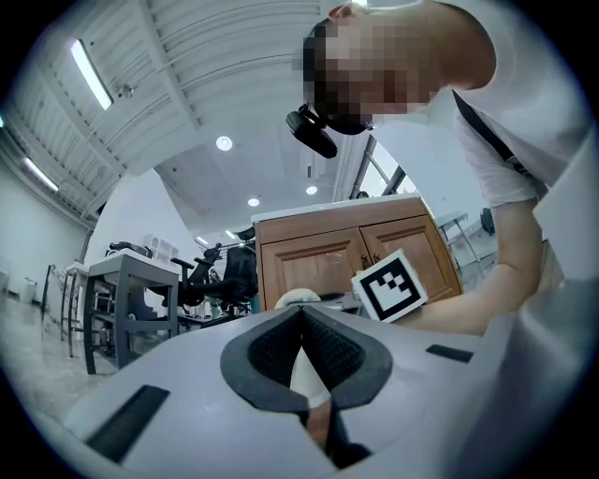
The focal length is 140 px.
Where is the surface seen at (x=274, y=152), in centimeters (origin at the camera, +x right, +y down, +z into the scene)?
(-102.2, -343.1, 513.0)

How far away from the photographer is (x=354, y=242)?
36.8 centimetres

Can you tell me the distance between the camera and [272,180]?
634.0 cm

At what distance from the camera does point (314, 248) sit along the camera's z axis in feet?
1.22

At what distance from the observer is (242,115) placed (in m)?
1.56

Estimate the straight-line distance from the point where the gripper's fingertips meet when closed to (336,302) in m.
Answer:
0.09

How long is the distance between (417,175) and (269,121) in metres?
3.17

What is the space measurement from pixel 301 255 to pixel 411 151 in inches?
148.43

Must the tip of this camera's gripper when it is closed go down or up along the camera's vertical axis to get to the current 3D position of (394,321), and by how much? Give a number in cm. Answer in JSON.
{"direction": "down", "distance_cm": 4.5}

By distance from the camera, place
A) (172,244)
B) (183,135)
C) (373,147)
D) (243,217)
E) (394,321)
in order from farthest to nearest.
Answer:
(243,217), (373,147), (172,244), (183,135), (394,321)

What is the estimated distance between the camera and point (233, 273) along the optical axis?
154.6 cm

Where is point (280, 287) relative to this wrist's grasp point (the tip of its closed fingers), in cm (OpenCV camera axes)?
(-5.7, 7.1, 22.5)

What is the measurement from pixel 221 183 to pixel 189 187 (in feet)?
5.63

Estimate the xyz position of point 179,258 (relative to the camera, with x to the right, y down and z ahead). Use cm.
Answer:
(-347.0, 61.9, 330.9)

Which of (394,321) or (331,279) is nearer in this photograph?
(394,321)

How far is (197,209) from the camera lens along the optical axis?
22.771ft

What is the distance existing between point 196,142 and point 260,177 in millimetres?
4711

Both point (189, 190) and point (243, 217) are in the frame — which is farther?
point (243, 217)

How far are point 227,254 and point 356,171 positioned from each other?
244.55 inches

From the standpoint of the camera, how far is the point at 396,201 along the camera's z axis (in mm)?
425

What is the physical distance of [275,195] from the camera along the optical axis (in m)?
7.13

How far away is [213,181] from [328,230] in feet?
23.92

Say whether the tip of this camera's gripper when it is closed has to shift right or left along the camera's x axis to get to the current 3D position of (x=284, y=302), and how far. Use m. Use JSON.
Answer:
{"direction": "left", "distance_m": 0.034}

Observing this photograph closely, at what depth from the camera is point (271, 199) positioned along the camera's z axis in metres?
7.35

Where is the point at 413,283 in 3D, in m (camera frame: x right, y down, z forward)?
(0.127, 0.053, 0.129)

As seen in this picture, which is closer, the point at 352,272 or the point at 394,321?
the point at 394,321

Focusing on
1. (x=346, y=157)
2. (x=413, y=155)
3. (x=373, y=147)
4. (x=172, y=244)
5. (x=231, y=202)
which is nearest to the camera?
(x=413, y=155)
